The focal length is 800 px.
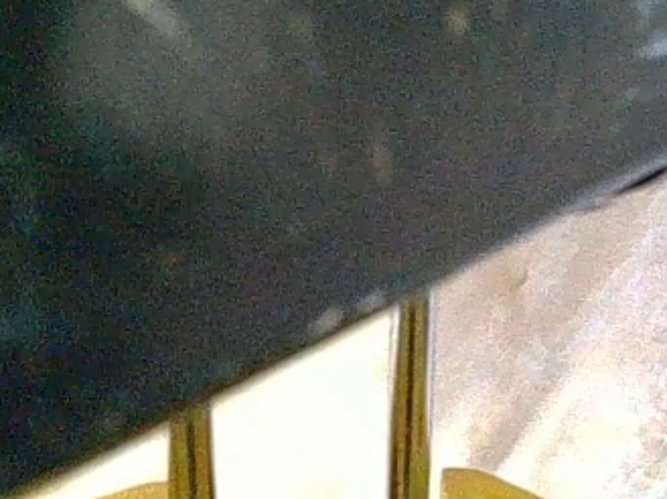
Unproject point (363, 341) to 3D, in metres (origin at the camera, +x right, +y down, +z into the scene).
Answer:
(0.006, 0.020, 0.173)

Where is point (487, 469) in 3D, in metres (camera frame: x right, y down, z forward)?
(0.045, 0.064, 0.237)

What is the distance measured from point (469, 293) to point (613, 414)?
0.136 meters

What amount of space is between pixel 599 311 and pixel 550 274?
4.4cm

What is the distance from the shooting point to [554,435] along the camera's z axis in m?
0.268

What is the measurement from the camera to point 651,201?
272mm

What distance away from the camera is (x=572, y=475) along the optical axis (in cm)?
29.1

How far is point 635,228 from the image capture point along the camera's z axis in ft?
0.883

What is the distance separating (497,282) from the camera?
0.687ft

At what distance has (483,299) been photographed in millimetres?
206

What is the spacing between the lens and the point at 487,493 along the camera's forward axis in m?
0.086

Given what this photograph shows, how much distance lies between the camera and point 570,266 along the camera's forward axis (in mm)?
240

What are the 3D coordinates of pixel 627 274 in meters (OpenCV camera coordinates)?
(0.099, 0.008, 0.275)

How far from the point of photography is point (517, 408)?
0.792 ft
